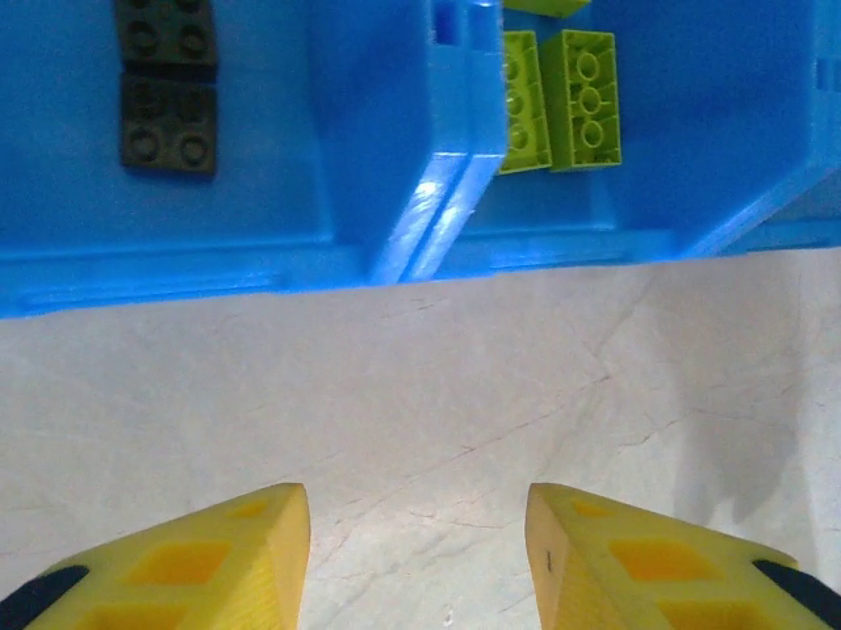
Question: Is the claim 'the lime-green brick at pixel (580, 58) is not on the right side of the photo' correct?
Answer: no

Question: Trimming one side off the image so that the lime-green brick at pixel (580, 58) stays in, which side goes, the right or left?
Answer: left

